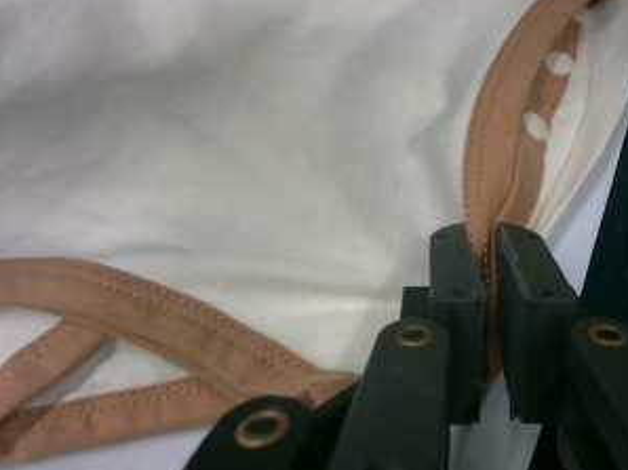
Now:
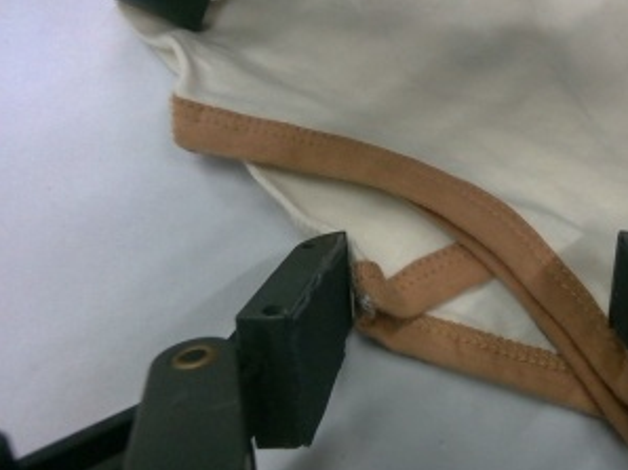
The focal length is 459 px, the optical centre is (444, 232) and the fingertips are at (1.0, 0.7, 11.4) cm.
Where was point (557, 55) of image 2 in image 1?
[152, 87]
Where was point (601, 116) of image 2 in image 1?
[210, 125]
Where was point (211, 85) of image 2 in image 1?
out of view
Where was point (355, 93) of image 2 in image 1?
out of view
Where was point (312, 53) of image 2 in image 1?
out of view
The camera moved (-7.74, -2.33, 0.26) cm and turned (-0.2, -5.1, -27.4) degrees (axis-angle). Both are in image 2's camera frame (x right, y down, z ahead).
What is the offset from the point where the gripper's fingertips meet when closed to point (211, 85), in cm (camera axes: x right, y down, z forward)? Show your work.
In image 1: out of view, so can't triangulate
Depth by eye ≈ 11.5 cm
Right of the camera = (x − centre x) × depth ÷ focal length = (211 − 444) × 11.5 ÷ 459 = -5.8 cm
Down from the camera = (y − centre y) × depth ÷ focal length = (85 − 232) × 11.5 ÷ 459 = -3.7 cm
Offset = (right, down, depth) − fingertips = (-5.8, -3.7, 11.5) − (1.0, 0.7, 11.4) = (-6.8, -4.4, 0.1) cm
Would closing now pinch that exact spot? no
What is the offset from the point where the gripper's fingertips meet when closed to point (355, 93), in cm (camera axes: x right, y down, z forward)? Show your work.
In image 1: out of view, so can't triangulate
Depth by eye ≈ 13.3 cm
Right of the camera = (x − centre x) × depth ÷ focal length = (355 − 444) × 13.3 ÷ 459 = -2.6 cm
Down from the camera = (y − centre y) × depth ÷ focal length = (93 − 232) × 13.3 ÷ 459 = -4.0 cm
Offset = (right, down, depth) − fingertips = (-2.6, -4.0, 13.3) − (1.0, 0.7, 11.4) = (-3.6, -4.7, 1.9) cm
Would closing now pinch that exact spot? no
